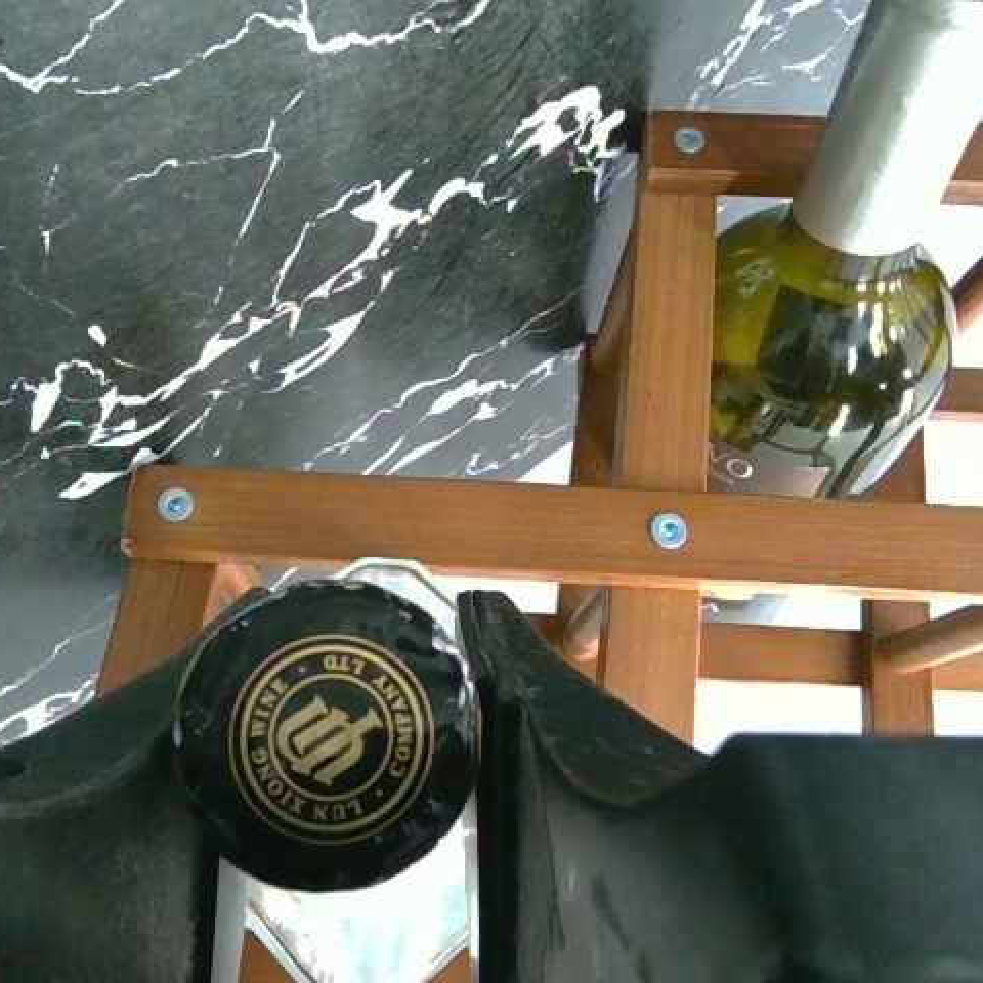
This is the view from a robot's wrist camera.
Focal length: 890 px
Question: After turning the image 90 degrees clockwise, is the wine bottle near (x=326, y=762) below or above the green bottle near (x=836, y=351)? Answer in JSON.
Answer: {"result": "above"}

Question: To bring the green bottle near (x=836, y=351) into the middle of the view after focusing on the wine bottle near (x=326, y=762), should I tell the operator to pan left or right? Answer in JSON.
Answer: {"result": "right"}

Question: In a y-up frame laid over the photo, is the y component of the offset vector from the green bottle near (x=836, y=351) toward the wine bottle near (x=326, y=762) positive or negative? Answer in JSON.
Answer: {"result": "negative"}

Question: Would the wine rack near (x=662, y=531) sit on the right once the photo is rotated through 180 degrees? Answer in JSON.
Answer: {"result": "no"}

